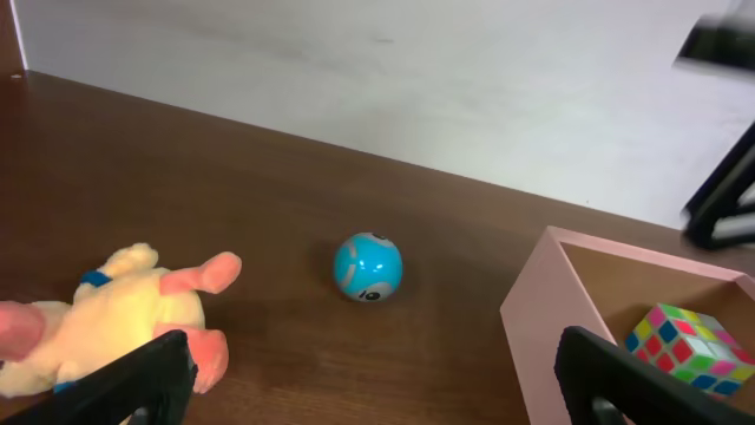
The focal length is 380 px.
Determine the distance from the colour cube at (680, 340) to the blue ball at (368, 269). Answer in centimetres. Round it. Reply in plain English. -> approx 26 cm
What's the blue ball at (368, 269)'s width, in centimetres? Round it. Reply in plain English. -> It measures about 6 cm.
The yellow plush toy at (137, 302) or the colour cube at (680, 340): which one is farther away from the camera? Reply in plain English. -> The colour cube sits farther back.
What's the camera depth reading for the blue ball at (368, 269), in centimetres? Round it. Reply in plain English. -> About 31 cm.
